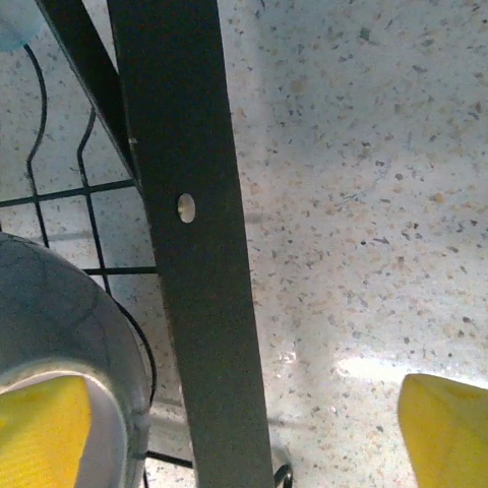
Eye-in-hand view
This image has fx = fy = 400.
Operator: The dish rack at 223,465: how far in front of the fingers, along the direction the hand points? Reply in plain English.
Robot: In the pointing direction, the distance still to close between the jaws and the dish rack at 223,465 is 10 millimetres.
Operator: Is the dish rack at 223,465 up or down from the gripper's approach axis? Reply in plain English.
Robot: In gripper coordinates, pointing straight at the dish rack at 223,465 requires the gripper to move down.
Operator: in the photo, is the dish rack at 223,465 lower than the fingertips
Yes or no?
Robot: Yes.
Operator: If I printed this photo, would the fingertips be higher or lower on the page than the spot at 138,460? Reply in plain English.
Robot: In the photo, the fingertips appear higher than the spot at 138,460.
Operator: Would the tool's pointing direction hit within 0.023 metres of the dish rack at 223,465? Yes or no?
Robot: no
